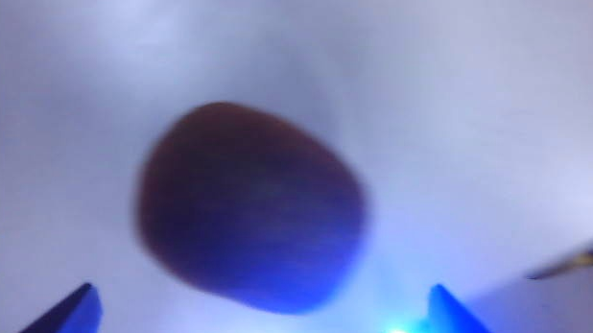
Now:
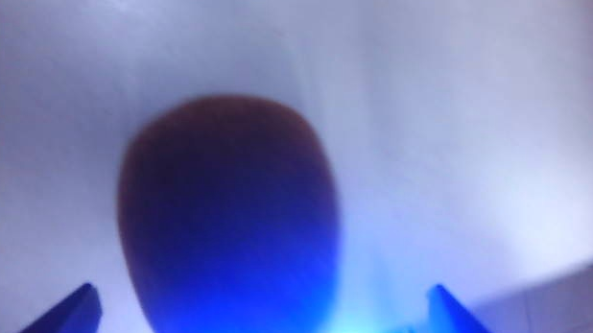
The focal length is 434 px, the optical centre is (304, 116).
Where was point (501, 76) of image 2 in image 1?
[563, 43]
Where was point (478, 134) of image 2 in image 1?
[551, 97]
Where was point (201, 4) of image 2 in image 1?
[305, 11]
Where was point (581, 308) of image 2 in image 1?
out of view
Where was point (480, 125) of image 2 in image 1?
[552, 88]
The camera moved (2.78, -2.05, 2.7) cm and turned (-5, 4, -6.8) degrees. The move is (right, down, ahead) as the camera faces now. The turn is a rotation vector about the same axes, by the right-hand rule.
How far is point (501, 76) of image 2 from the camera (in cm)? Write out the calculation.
Match in image 1: (563, 43)
Lens distortion: small
With the camera's turn undone = (563, 43) rotated by (5, -4, 6.8) degrees = (536, 36)
Shift in y = 36 − 76 = -40 px
Pixels from centre = 36 − 116 = -80 px
Depth = (focal length × move down − pixels from centre × move ahead) ÷ shift = (434 × (-2.05) − (-80) × 2.7) ÷ (-40) = (-889.7 − (-216)) ÷ (-40) = -673.7 ÷ (-40) = 16.8 cm
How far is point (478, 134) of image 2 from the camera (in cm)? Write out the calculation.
Match in image 1: (551, 97)
Lens distortion: small
With the camera's turn undone = (551, 97) rotated by (5, -4, 6.8) degrees = (516, 87)
Shift in y = 87 − 134 = -47 px
Pixels from centre = 87 − 116 = -29 px
Depth = (focal length × move down − pixels from centre × move ahead) ÷ shift = (434 × (-2.05) − (-29) × 2.7) ÷ (-47) = (-889.7 − (-78.3)) ÷ (-47) = -811.4 ÷ (-47) = 17.3 cm
